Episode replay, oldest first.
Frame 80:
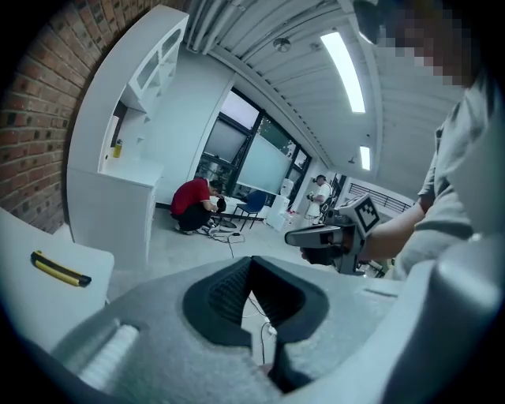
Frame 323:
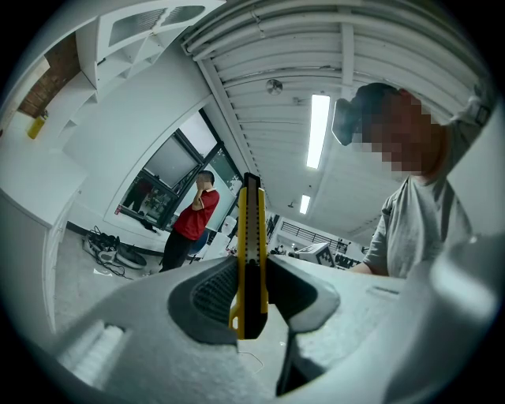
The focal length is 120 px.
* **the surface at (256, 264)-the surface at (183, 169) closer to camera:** the surface at (256, 264)
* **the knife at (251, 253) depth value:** 0.1 meters
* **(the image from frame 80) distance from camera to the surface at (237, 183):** 2.7 meters
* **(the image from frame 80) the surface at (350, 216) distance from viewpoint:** 0.2 meters
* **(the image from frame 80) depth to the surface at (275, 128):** 2.8 meters
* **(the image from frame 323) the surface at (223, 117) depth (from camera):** 1.9 meters
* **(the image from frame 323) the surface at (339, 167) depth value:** 1.9 meters
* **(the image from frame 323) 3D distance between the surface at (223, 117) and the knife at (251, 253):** 2.5 meters
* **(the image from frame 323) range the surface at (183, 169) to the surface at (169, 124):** 0.9 meters
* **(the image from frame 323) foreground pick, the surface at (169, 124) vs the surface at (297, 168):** the surface at (169, 124)
